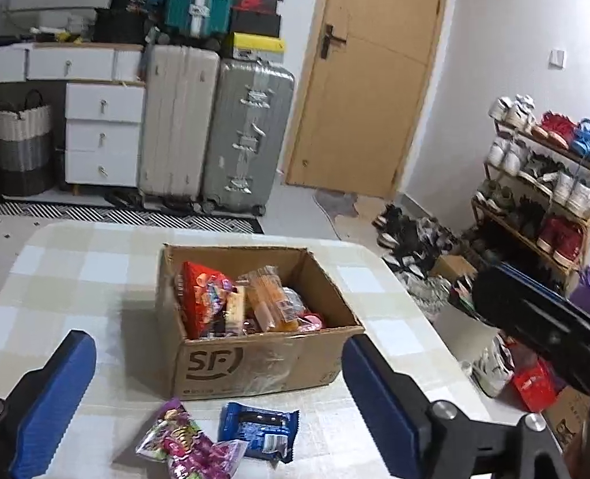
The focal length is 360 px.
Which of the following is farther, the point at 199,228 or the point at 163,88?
the point at 199,228

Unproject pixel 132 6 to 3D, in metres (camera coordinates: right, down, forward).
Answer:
(-0.732, -1.174, 1.342)

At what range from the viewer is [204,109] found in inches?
64.91

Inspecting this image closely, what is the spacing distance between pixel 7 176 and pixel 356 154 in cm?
259.3

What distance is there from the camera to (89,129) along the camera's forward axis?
1.552m

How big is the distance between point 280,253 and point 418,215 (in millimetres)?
2668

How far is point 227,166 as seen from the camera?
184.2cm

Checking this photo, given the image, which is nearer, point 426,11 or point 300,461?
point 300,461

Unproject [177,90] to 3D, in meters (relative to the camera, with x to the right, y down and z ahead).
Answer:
(-0.546, -0.736, 1.561)

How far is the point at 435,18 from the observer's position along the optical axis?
252.7 centimetres

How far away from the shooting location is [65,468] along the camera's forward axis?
0.261 meters

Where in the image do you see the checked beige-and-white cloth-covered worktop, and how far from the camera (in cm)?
(91,270), 55.2 cm

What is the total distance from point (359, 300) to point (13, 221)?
1.686 meters

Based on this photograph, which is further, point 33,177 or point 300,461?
point 33,177

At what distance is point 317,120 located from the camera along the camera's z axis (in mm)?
2652

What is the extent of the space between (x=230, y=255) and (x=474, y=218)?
8.132 ft

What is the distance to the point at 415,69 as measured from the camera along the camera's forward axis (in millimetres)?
2714

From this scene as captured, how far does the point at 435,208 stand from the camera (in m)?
2.911

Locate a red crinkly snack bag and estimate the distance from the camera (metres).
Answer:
[200,293], 0.396 metres
